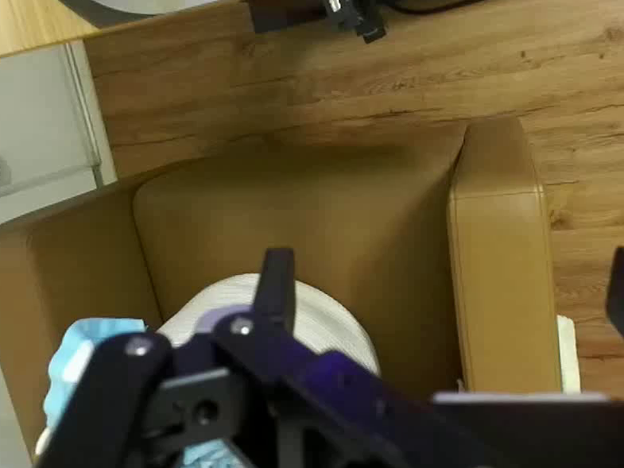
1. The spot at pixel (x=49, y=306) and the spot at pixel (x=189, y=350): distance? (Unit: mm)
Roughly 801mm in a straight line.
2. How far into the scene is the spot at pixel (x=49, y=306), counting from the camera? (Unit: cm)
It's 84.1cm away.
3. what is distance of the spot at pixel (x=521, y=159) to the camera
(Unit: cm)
Roughly 70.8cm from the viewpoint.
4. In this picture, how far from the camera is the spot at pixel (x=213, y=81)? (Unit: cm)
The camera is 142.2cm from the spot at pixel (x=213, y=81).
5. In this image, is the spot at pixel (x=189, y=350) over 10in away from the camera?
Nope
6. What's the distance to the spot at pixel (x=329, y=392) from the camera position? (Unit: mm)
That's 90mm.
